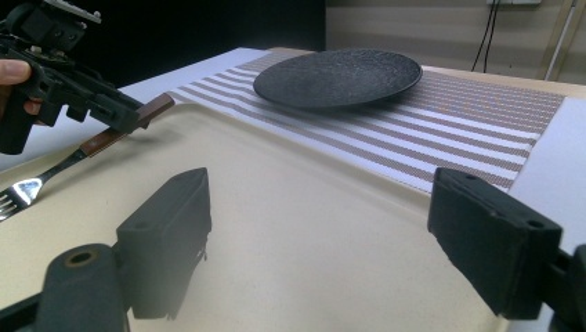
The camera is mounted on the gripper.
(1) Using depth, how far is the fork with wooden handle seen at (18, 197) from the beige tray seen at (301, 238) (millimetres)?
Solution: 245 millimeters.
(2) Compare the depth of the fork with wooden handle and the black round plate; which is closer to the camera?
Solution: The fork with wooden handle.
